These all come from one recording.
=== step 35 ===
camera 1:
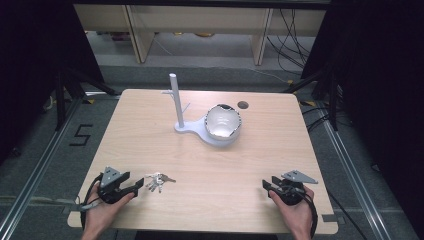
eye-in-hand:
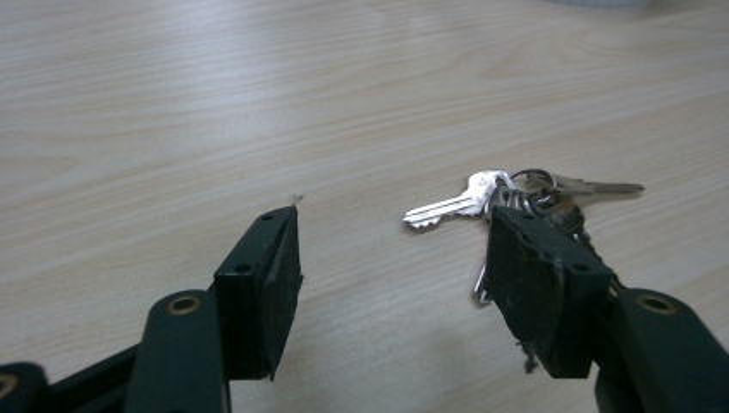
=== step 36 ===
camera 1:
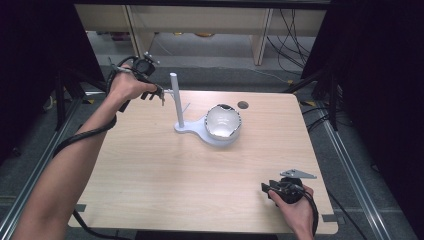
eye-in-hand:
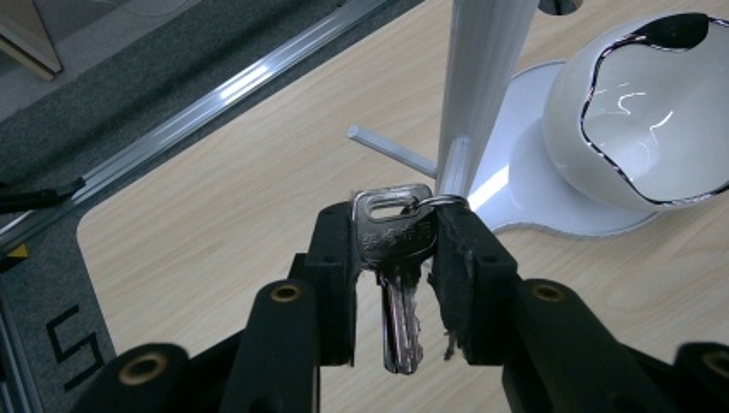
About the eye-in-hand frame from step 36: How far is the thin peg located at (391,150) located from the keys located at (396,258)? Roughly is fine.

Somewhere around 10 cm.

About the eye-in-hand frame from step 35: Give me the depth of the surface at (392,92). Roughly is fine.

Estimated at 20 cm.

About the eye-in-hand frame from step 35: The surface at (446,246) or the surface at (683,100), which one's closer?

the surface at (446,246)

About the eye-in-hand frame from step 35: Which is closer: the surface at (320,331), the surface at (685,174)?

Looks like the surface at (320,331).

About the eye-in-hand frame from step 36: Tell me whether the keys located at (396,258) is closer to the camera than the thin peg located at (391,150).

Yes

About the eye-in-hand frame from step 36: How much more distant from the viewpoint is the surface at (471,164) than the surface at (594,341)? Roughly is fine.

by 9 cm

